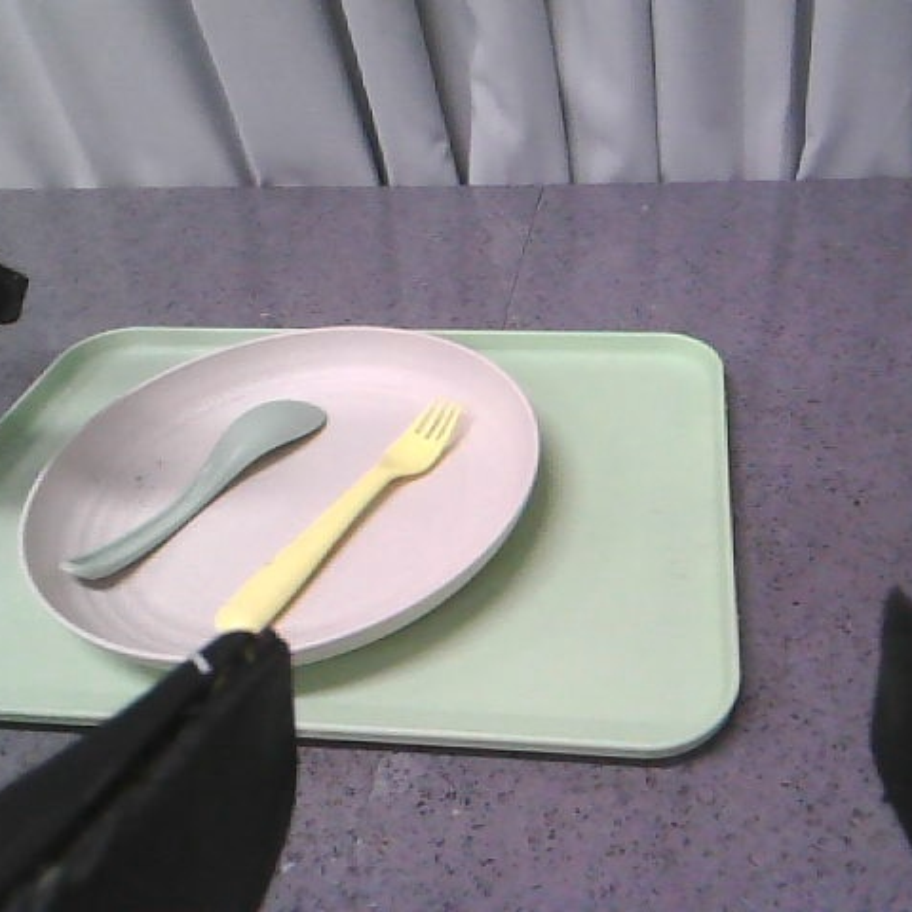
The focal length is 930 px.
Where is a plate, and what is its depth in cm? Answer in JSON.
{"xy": [436, 527], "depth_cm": 42.4}
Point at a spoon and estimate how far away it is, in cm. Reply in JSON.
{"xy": [270, 426], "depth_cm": 46.9}
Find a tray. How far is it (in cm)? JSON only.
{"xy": [591, 641], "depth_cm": 37.0}
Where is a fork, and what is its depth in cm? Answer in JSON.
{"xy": [418, 447], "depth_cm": 46.3}
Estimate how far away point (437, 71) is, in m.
0.716
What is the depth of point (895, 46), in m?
0.664
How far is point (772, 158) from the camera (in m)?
0.721
